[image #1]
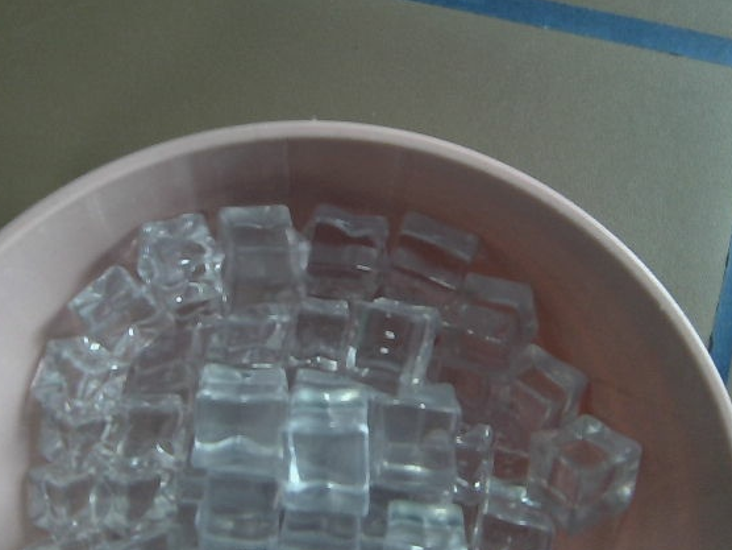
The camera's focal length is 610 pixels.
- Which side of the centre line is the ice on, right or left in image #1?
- Right.
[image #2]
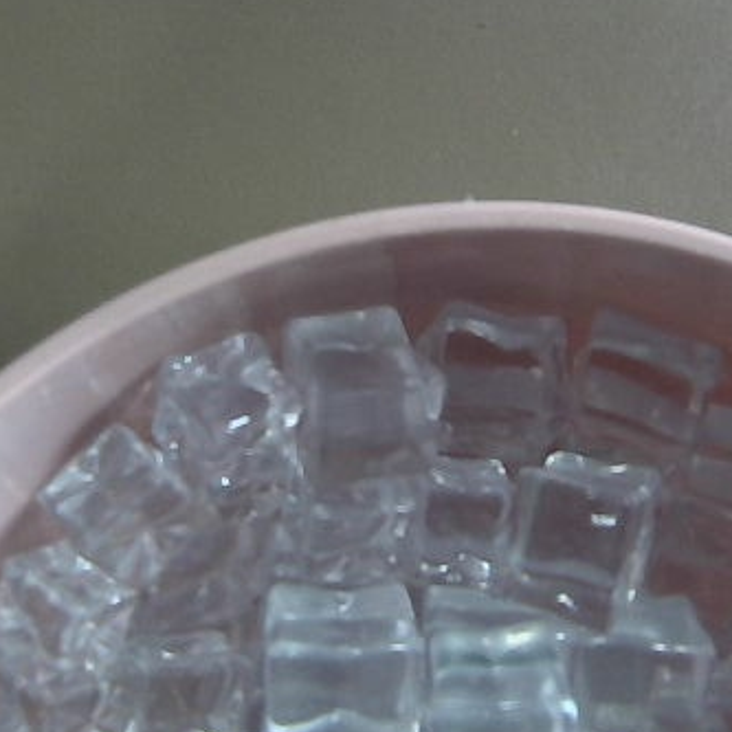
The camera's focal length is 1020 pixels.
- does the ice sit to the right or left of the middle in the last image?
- Right.
